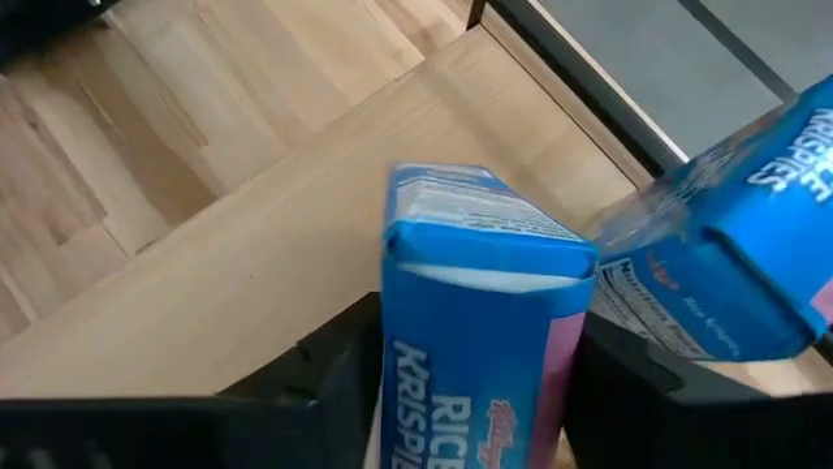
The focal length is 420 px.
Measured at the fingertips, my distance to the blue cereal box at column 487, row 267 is 4 cm.
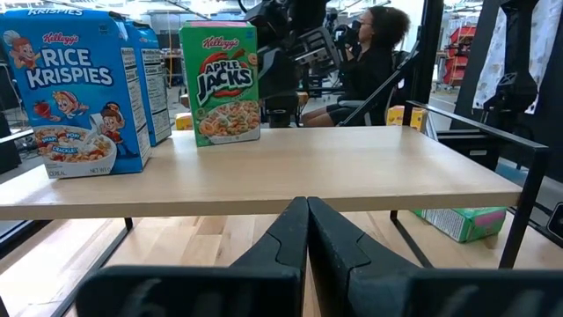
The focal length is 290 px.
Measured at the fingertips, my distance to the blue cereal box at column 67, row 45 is 21 cm.
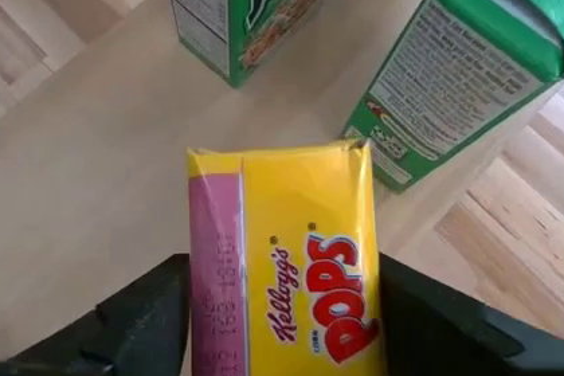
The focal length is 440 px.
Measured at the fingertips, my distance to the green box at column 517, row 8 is 9 cm.
